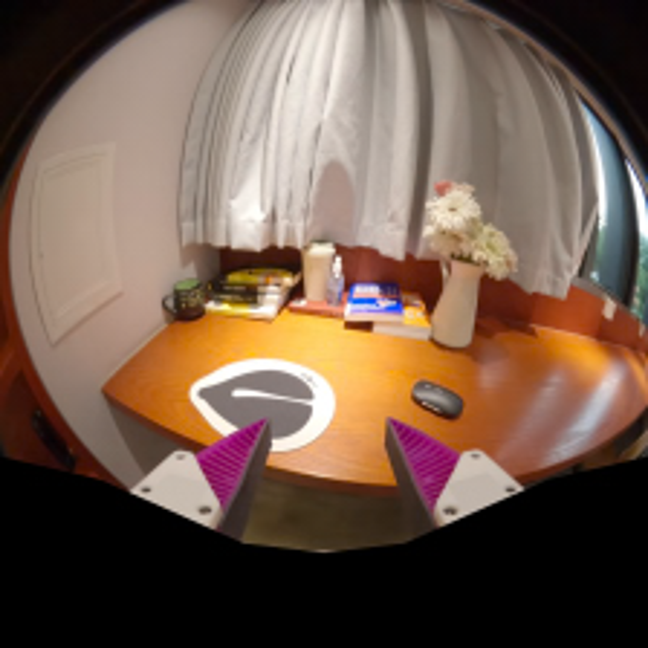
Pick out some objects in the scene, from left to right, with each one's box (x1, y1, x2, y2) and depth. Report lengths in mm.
1. black mug: [162, 278, 205, 321]; 604 mm
2. black and white mousepad: [191, 359, 336, 451]; 421 mm
3. beige container: [301, 243, 336, 301]; 654 mm
4. clear plastic bottle: [327, 255, 344, 307]; 654 mm
5. blue book: [344, 284, 405, 321]; 663 mm
6. black computer mouse: [411, 379, 463, 419]; 396 mm
7. white flower: [422, 182, 518, 281]; 415 mm
8. white vase: [431, 260, 483, 347]; 561 mm

